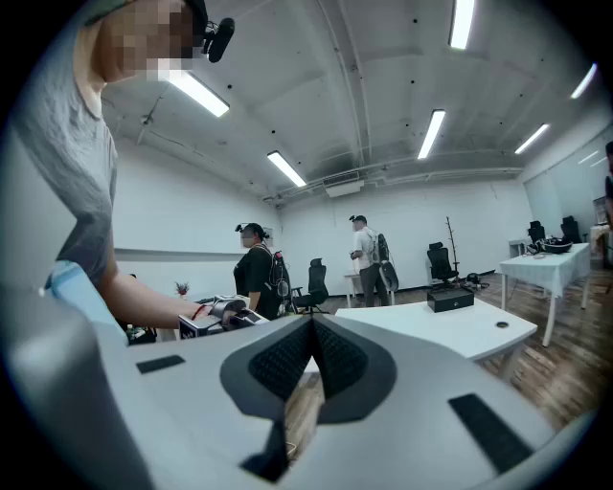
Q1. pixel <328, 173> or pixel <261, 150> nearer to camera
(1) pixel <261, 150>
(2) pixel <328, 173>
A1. 1

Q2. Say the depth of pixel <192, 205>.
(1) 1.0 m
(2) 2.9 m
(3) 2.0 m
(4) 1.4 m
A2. 3

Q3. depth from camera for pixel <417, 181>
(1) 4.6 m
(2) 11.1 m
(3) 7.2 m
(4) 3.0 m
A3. 4

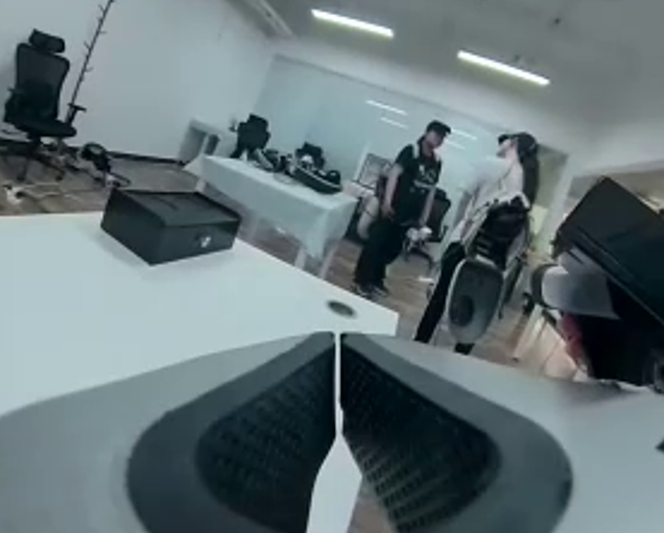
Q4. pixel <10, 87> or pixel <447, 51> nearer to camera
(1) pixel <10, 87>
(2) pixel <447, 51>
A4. 1

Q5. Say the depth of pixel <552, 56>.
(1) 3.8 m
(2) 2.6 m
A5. 1

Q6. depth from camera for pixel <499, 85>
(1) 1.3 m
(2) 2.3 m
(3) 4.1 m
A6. 3

